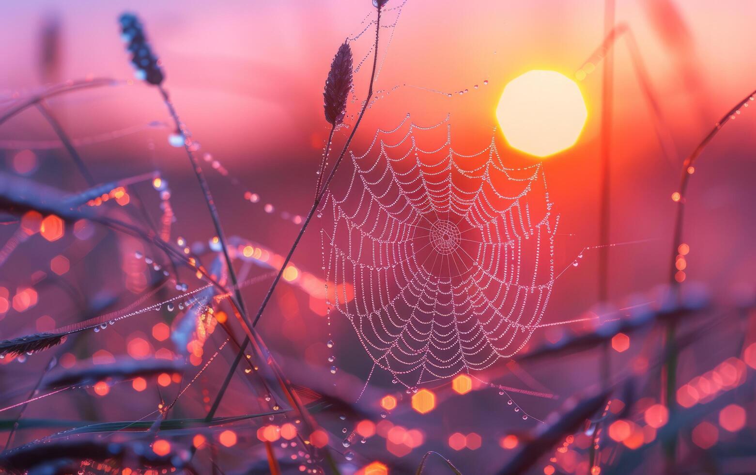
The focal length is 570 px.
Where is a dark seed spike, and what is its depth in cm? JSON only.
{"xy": [338, 85], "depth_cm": 41.7}
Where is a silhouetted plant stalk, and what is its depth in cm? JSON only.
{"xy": [323, 191], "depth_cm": 39.5}
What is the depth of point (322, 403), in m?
0.416
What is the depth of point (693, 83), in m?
0.530
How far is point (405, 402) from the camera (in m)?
0.451
